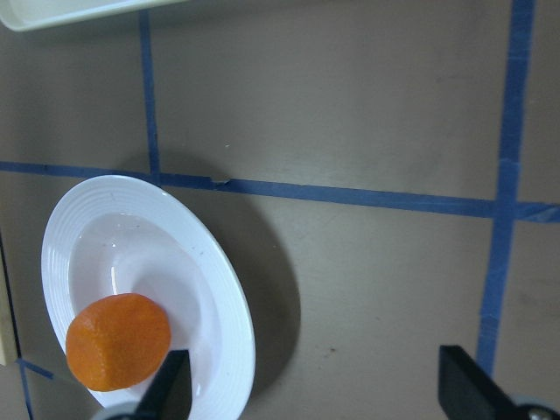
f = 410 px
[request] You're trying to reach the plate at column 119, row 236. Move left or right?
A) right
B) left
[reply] B
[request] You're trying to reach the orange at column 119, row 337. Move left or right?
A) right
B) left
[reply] B
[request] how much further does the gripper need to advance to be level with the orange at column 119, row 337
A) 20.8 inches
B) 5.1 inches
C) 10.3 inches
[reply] B
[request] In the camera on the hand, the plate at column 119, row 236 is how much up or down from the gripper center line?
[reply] 0.7 inches up
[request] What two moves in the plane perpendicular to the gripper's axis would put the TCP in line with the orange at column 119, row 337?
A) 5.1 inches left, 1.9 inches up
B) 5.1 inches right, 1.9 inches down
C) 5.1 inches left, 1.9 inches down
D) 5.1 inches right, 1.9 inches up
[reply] C
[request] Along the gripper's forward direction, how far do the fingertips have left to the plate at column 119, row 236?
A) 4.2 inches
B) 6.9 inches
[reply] B
